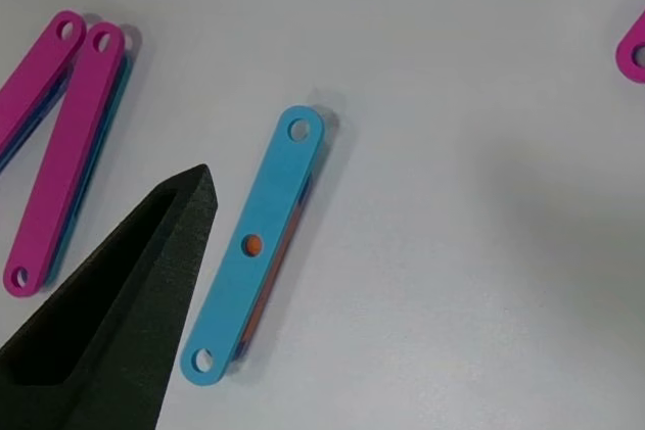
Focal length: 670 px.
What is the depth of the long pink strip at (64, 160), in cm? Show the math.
Physical span ≈ 12.8 cm
Endpoints: (19, 296), (111, 25)
Span in pixels = √((111 − 19)² + (296 − 25)²) = 286 px
Distance from the camera = focal length × physical span ÷ span in pixels = 670 × 12.8 ÷ 286 = 30.0 cm
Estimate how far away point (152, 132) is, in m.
0.298
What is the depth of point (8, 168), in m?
0.317
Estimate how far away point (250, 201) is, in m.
0.269
